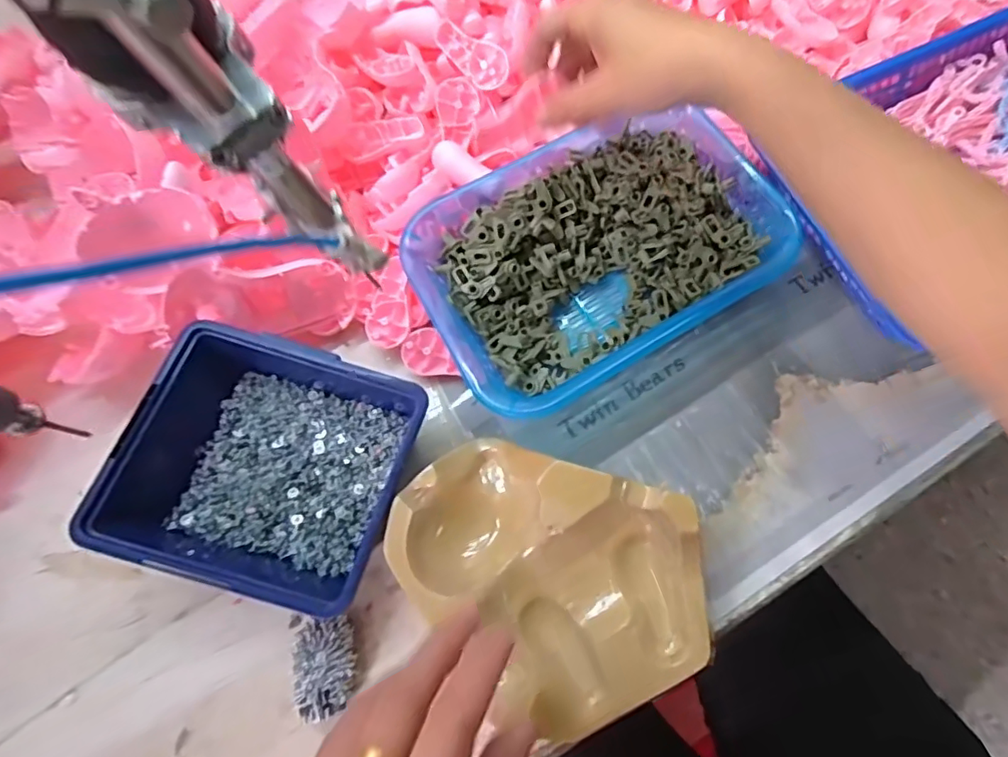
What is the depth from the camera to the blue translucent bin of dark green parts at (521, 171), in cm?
42.8
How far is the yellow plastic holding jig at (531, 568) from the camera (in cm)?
33.8
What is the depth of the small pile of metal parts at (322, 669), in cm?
34.7
